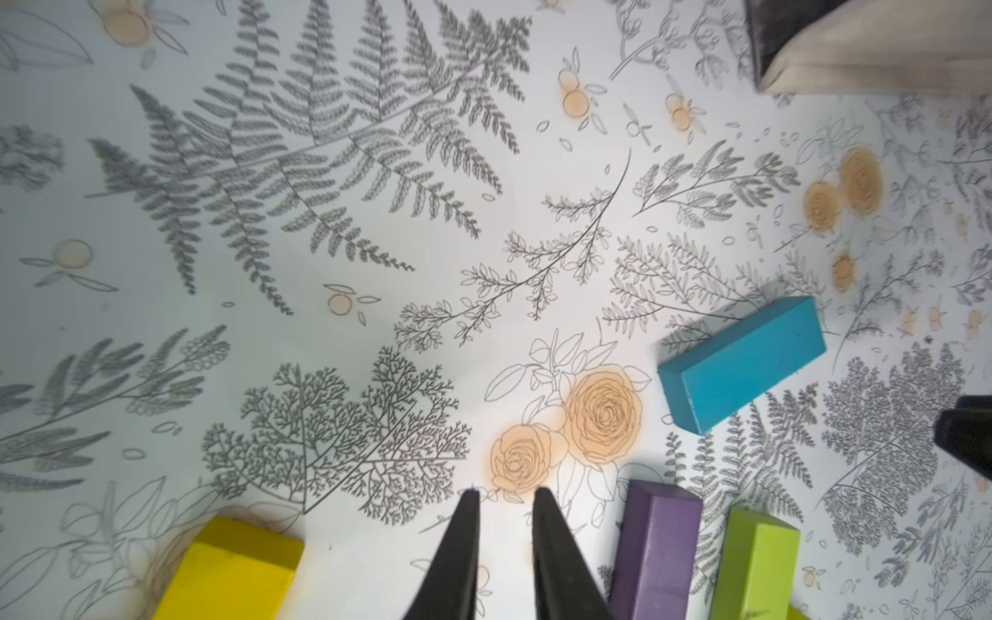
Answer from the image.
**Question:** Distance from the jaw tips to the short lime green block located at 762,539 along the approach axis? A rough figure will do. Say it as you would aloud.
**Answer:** Four centimetres

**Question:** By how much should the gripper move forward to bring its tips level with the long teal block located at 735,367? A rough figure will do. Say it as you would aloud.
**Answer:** Seven centimetres

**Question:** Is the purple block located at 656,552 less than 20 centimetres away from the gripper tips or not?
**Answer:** Yes

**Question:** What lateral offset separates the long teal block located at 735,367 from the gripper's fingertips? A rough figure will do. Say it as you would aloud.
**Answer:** Right by eleven centimetres

